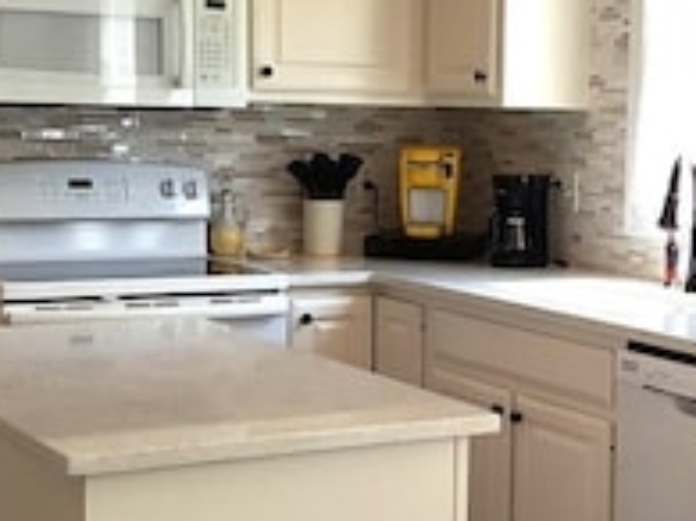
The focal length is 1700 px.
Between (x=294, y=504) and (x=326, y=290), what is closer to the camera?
(x=294, y=504)

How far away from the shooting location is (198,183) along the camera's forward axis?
5.11 m

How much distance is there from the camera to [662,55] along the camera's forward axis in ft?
14.9

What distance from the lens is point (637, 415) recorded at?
11.8 ft

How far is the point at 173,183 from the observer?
16.6ft

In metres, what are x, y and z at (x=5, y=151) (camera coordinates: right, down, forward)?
(-0.95, -0.31, 4.97)

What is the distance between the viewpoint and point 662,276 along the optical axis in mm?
4502

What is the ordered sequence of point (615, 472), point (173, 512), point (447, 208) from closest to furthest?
point (173, 512), point (615, 472), point (447, 208)

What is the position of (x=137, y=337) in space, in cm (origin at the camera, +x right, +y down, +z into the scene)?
(-40, 15, 336)

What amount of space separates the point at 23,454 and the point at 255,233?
9.04 ft

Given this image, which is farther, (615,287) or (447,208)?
(447,208)

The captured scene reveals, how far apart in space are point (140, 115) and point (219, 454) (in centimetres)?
285

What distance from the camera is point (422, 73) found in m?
5.07

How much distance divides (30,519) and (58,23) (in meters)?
2.31

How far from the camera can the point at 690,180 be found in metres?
4.34

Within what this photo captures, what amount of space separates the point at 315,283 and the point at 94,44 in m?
0.86

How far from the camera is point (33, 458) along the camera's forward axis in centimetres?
247

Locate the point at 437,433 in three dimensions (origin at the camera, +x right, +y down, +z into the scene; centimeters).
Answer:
(13, 26, 254)

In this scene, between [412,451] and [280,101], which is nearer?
[412,451]

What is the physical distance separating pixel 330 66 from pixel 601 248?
37.1 inches

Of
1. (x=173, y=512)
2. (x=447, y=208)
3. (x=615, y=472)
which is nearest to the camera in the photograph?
(x=173, y=512)

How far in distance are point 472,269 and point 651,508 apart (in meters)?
1.40

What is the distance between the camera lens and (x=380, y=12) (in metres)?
5.01
